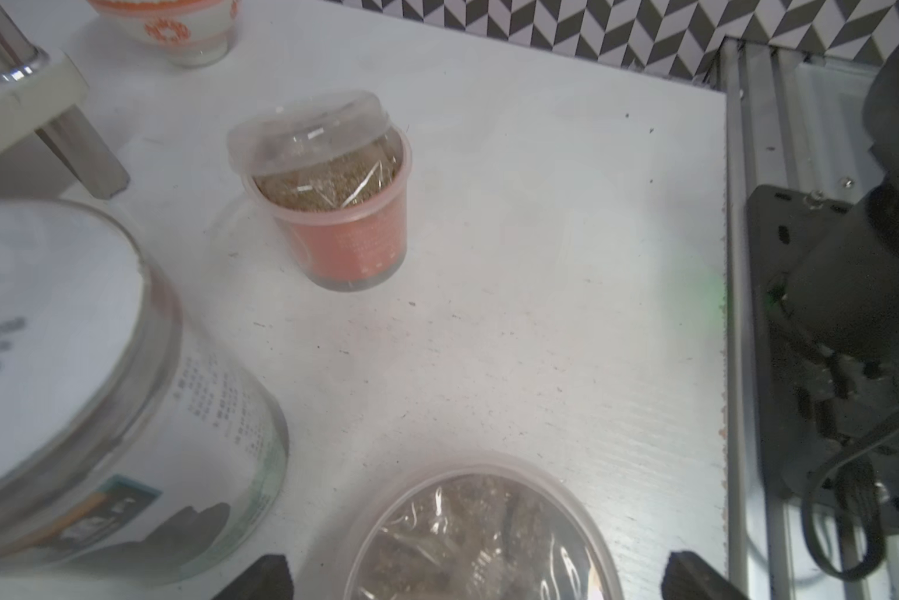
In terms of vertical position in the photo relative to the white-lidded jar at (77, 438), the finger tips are further down.
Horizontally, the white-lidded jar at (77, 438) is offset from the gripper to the left.
